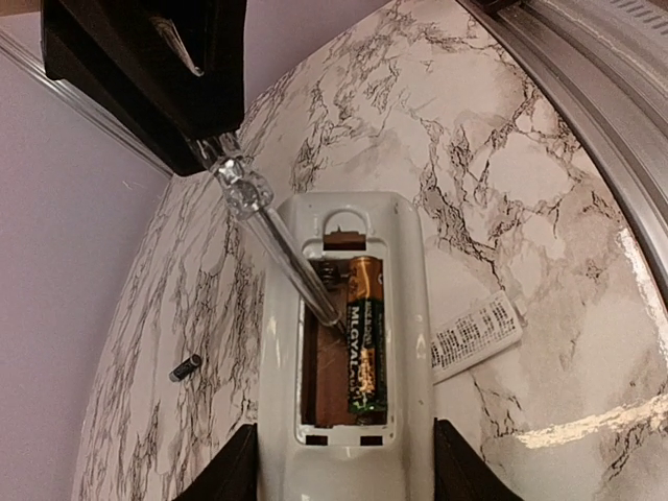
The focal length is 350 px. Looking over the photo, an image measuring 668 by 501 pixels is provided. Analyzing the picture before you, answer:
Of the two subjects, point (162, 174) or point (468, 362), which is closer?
point (468, 362)

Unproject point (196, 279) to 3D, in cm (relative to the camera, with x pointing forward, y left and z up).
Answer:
(36.4, 15.7, -2.3)

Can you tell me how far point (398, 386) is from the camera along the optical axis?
8.4 centimetres

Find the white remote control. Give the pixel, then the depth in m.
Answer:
(418, 312), 0.096 m

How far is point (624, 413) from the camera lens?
0.087 meters

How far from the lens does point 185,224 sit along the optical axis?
1.603 ft

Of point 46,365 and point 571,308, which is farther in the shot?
point 46,365

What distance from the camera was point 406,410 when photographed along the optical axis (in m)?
0.082

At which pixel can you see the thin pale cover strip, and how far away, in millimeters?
[475, 336], 138 millimeters

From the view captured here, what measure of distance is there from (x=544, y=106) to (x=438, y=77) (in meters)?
0.111

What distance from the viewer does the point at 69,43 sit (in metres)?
0.068

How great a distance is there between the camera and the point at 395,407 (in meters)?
0.081

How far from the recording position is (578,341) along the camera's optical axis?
0.112 meters

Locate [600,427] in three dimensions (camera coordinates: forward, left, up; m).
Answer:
(0.091, -0.092, -0.060)

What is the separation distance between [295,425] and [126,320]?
0.521m

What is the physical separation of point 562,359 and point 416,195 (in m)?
0.129

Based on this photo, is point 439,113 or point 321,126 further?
point 321,126

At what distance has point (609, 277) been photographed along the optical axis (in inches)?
4.49

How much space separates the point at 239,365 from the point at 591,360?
218mm
